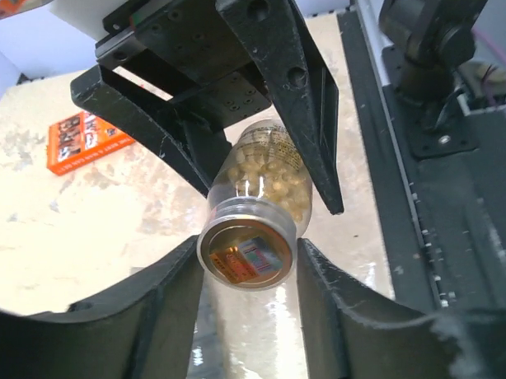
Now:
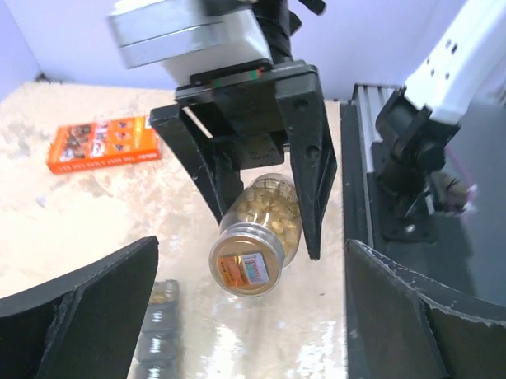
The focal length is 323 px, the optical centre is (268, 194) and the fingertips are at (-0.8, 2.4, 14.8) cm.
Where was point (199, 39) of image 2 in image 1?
out of view
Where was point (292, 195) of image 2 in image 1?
[288, 143]
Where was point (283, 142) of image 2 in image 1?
[262, 79]
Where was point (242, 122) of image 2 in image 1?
[197, 65]
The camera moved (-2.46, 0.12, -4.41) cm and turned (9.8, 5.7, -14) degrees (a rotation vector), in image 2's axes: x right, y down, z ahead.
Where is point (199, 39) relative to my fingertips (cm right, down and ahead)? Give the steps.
Same point in image 1: out of view, so can't triangulate
Estimated depth ≈ 13.1 cm
Right of the camera = (x − centre x) × depth / focal length = (199 − 268) × 13.1 / 323 = -2.8 cm
Down from the camera = (y − centre y) × depth / focal length = (39 − 194) × 13.1 / 323 = -6.3 cm
Offset = (right, down, depth) − fingertips = (-2.8, -6.3, 13.1) − (-0.8, 2.4, 14.8) = (-2.0, -8.7, -1.7) cm
Between the fingers? no
